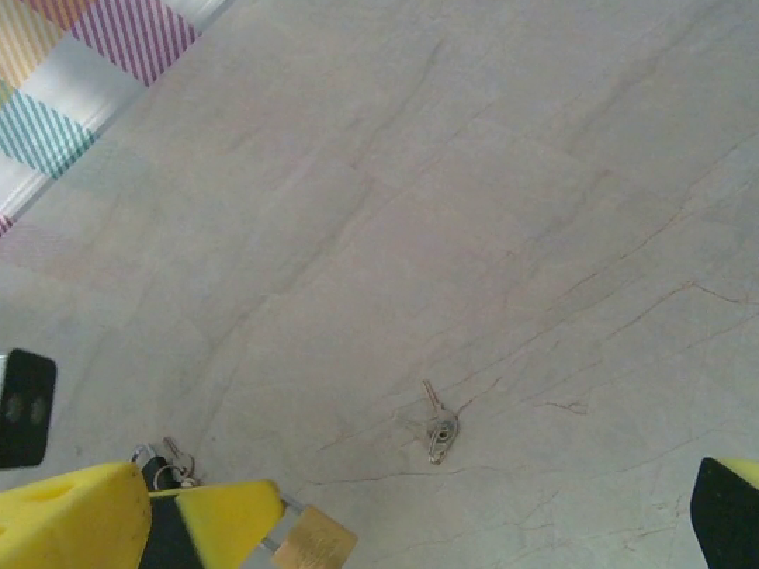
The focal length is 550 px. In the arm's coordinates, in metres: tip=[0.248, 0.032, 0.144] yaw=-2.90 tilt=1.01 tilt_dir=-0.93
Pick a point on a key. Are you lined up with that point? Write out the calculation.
Key: at (439, 430)
Going straight down, the gripper lands at: (621, 514)
Offset right in the image ≈ -0.075 m
Offset up in the image ≈ 0.038 m
Image right, in the arm's axes = (cos(yaw), sin(yaw)) = (cos(-2.90), sin(-2.90)) = (-0.971, -0.239)
Image up, in the arm's axes = (-sin(yaw), cos(yaw)) = (0.239, -0.971)
Move = offset right × image right + offset up × image up = -0.075 × (-0.971, -0.239) + 0.038 × (0.239, -0.971) = (0.082, -0.019) m
Goal = tip + move = (0.248, 0.032) + (0.082, -0.019) = (0.330, 0.013) m
Distance to move = √(0.082² + (-0.019)²) = 0.084 m
Lined up (within 0.02 m)? 0.084 ≥ 0.02, so no
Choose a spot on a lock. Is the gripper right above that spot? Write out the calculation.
Lock: at (312, 545)
Going straight down, the gripper lands at: (621, 514)
Offset right in the image ≈ -0.104 m
Offset up in the image ≈ -0.009 m
Image right, in the arm's axes = (cos(yaw), sin(yaw)) = (cos(-2.90), sin(-2.90)) = (-0.971, -0.239)
Image up, in the arm's axes = (-sin(yaw), cos(yaw)) = (0.239, -0.971)
Move = offset right × image right + offset up × image up = -0.104 × (-0.971, -0.239) + (-0.009) × (0.239, -0.971) = (0.099, 0.034) m
Goal = tip + move = (0.248, 0.032) + (0.099, 0.034) = (0.347, 0.066) m
Distance to move = √(0.099² + 0.034²) = 0.105 m
Lined up (within 0.02 m)? 0.105 ≥ 0.02, so no
